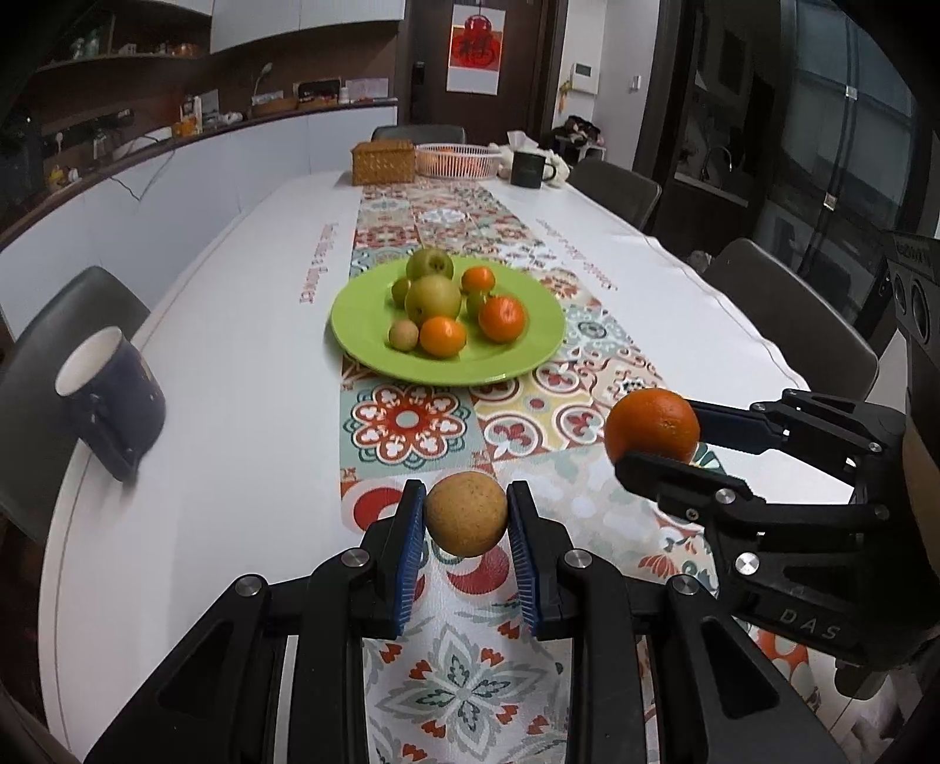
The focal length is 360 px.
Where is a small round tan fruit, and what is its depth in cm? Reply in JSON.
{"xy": [466, 516], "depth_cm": 10.2}
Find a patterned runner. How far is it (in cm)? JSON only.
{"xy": [412, 424], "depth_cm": 25.3}
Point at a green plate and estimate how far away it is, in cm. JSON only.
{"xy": [523, 359], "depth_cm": 28.5}
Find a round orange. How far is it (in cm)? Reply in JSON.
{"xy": [653, 426], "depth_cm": 12.6}
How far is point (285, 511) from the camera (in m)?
0.197
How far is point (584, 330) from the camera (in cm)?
35.5
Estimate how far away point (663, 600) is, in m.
0.066
